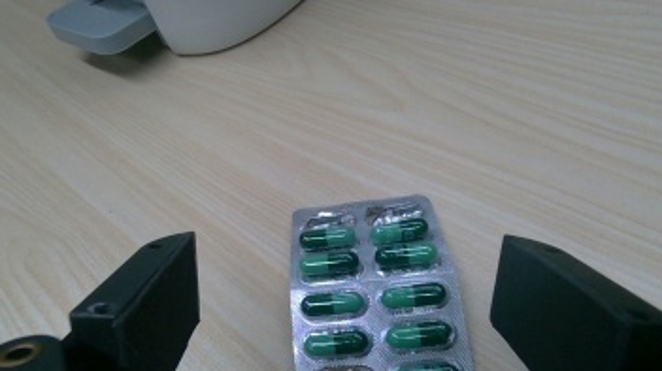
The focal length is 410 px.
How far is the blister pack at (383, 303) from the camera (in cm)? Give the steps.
Physical span ~ 5.7 cm
Endpoints: (292, 311), (459, 297)
Apparent span = sqrt((459 - 292)**2 + (311 - 297)**2) = 168 px
Distance = focal length * physical span / apparent span = 410 * 5.7 / 168 = 13.9 cm
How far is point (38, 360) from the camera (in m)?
0.060
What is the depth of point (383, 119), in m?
0.201
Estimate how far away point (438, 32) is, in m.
0.233
